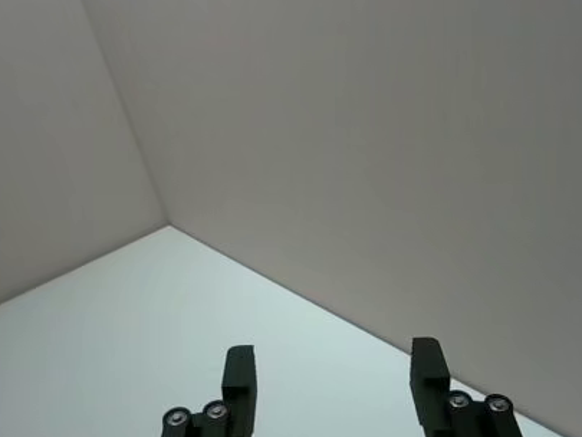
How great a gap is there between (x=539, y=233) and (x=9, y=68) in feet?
2.322

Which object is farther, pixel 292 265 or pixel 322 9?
pixel 292 265

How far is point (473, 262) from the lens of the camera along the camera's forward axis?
0.375m

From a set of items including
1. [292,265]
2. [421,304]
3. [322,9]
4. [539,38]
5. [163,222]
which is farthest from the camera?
[163,222]

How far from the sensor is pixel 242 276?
2.265 ft

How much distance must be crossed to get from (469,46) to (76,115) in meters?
0.658

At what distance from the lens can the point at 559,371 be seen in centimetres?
35.6

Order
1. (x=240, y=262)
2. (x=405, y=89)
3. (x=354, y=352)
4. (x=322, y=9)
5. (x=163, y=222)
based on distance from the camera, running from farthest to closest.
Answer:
1. (x=163, y=222)
2. (x=240, y=262)
3. (x=354, y=352)
4. (x=322, y=9)
5. (x=405, y=89)

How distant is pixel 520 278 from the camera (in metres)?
0.345

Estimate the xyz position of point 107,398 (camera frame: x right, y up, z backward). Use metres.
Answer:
(-0.175, -0.172, -0.556)

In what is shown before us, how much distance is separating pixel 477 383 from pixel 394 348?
0.284ft

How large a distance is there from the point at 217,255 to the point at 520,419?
18.09 inches

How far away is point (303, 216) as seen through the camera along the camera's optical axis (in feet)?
1.781

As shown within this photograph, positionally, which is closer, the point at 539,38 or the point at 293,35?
the point at 539,38

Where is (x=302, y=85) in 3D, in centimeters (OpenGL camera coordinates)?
(0.9, 10.5, -44.3)

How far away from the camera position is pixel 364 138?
41.0 cm

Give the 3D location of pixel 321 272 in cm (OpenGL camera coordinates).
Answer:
(3.0, -5.3, -56.2)

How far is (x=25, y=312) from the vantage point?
77.4cm

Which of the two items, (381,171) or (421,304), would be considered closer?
(381,171)

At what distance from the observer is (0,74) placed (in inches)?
29.66

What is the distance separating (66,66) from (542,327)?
0.705 metres

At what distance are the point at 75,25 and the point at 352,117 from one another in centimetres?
54.8

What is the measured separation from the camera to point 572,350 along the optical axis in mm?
338
